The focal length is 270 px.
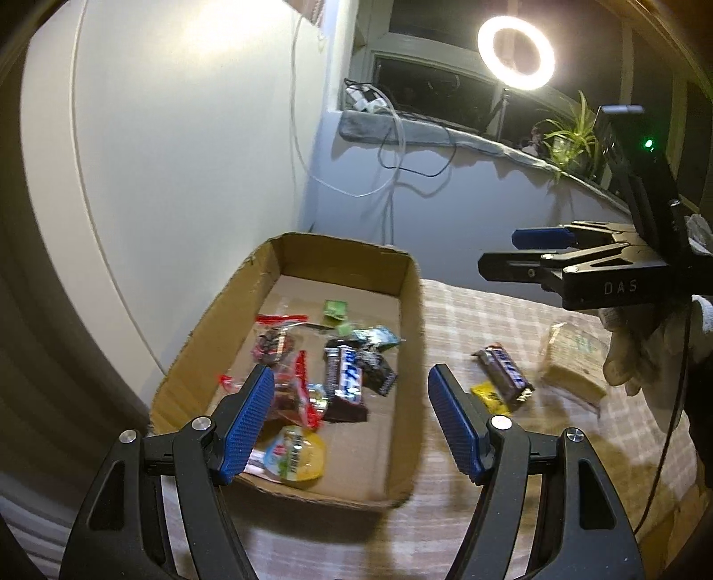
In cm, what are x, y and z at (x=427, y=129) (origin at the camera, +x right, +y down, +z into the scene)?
(18.4, -40.8, 56.2)

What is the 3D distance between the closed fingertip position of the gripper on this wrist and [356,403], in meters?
0.088

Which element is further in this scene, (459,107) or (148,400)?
(459,107)

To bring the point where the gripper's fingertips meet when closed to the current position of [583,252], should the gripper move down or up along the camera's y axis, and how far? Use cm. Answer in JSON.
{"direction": "up", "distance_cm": 5.9}

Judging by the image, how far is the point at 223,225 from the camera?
11.25 inches

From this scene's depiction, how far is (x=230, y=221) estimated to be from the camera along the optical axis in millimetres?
299

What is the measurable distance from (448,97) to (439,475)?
1512mm

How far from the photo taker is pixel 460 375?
0.258 m

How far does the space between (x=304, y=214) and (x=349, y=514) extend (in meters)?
0.607

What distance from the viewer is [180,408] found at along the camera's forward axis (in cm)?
16.0

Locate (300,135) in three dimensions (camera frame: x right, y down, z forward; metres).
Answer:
(-0.101, -0.313, 0.462)

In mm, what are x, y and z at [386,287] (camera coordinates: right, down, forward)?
(42, -12, 334)

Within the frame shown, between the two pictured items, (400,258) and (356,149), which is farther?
(356,149)

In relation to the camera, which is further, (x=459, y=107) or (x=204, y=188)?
(x=459, y=107)

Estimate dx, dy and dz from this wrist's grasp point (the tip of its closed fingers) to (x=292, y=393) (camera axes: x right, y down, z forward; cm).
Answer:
(-4.1, 3.2, 4.9)

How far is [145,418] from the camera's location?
168 millimetres

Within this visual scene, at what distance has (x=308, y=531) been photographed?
13.6 cm

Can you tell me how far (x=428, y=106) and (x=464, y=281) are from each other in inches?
37.94

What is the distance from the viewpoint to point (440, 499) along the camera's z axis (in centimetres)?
16.0

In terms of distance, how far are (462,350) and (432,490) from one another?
0.527 ft

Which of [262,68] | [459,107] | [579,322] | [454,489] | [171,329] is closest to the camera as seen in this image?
[454,489]

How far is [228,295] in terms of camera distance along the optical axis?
230mm

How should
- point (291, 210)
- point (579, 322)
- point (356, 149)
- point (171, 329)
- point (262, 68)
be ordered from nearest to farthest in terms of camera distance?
point (171, 329) < point (262, 68) < point (579, 322) < point (291, 210) < point (356, 149)

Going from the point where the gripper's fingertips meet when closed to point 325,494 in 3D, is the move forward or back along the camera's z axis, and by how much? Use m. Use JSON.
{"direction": "forward", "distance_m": 0.028}

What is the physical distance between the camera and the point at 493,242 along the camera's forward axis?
71.7 cm

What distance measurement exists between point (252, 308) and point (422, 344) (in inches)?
6.83

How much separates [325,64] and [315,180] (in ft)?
1.020
